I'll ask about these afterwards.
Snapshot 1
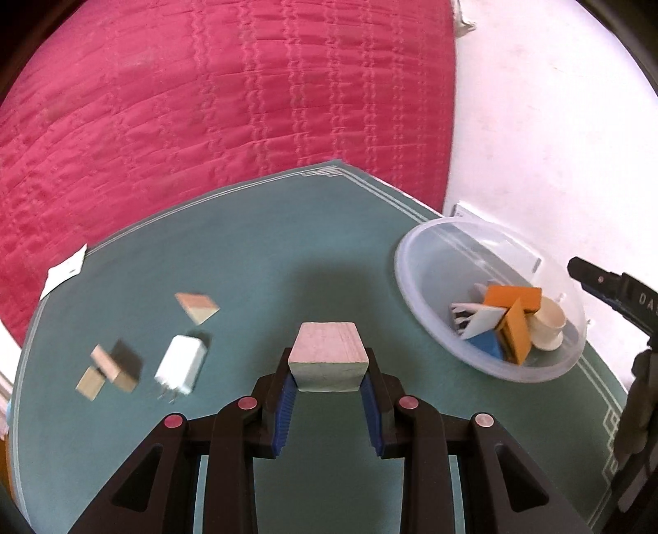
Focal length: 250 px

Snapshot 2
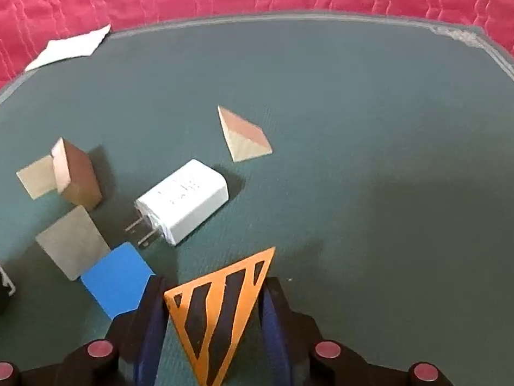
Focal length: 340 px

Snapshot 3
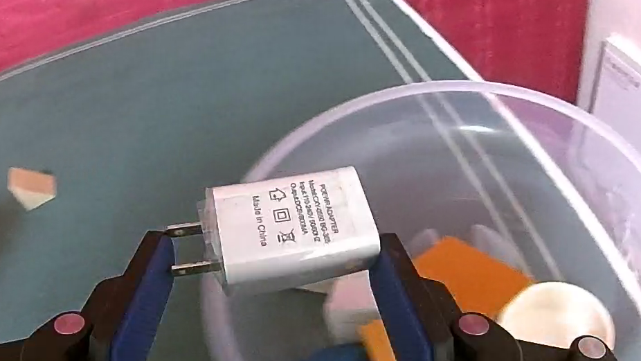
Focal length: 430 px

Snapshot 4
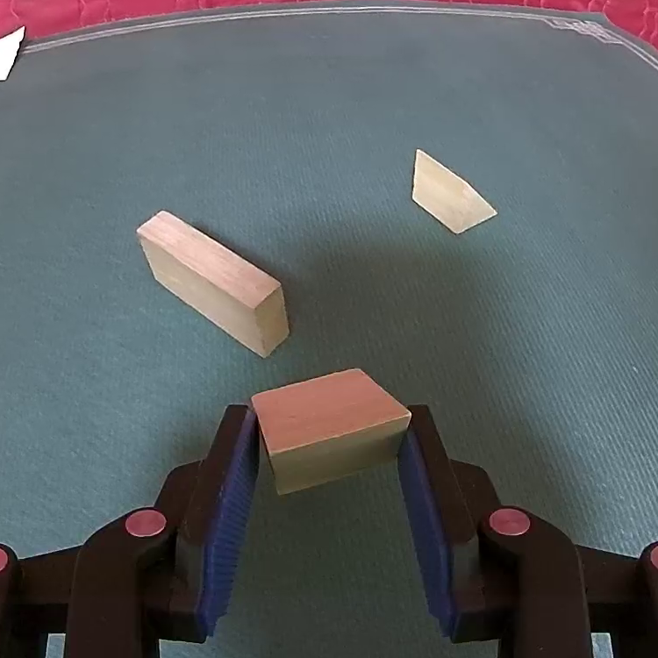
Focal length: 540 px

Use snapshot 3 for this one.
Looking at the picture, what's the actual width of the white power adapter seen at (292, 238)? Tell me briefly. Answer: roughly 3.1cm
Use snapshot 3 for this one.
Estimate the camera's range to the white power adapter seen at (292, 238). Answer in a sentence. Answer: Its depth is about 10.9cm.
